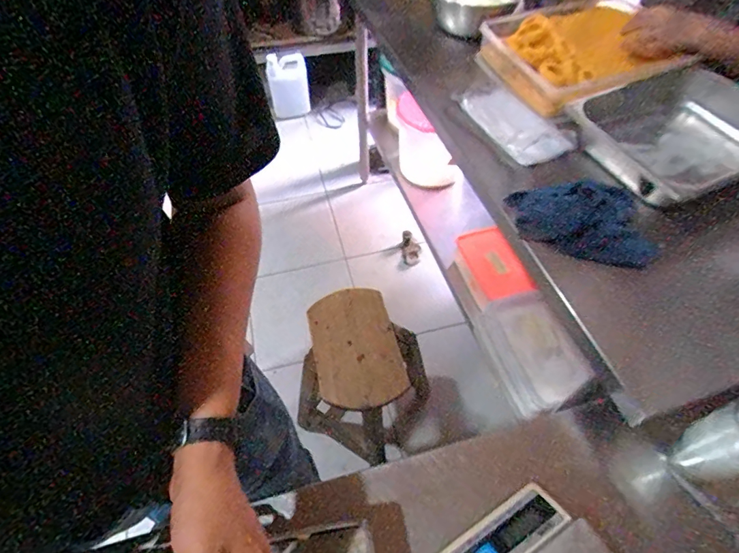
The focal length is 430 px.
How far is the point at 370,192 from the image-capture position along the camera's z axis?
185.5 centimetres

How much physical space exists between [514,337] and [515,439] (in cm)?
49.6

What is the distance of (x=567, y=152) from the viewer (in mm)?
771

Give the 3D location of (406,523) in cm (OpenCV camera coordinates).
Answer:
(4.5, 29.8, 52.2)

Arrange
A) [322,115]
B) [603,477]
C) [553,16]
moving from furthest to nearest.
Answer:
[322,115] > [553,16] > [603,477]

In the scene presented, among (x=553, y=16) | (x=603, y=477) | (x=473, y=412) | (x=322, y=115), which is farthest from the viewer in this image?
(x=322, y=115)

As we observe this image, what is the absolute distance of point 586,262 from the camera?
668mm

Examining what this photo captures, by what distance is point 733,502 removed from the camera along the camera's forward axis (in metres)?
0.525

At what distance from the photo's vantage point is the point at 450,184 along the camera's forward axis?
1.395 metres

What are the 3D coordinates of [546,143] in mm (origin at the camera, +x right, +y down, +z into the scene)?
(315, -237, 770)

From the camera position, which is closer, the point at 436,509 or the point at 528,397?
the point at 436,509

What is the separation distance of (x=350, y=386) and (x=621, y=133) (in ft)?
2.505

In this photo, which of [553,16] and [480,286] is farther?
[480,286]

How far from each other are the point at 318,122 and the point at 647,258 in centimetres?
183.7

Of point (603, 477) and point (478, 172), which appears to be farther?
point (478, 172)

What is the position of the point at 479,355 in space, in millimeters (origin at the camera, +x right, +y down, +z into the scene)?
(356, 255, 1400)

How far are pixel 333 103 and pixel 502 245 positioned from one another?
133.8cm

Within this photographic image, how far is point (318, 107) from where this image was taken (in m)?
2.165

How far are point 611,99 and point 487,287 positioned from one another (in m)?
0.510

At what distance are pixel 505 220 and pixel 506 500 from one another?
398mm

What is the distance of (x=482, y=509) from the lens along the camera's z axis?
51.7 centimetres

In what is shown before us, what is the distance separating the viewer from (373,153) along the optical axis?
1791 millimetres

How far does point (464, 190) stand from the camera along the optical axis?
4.446ft
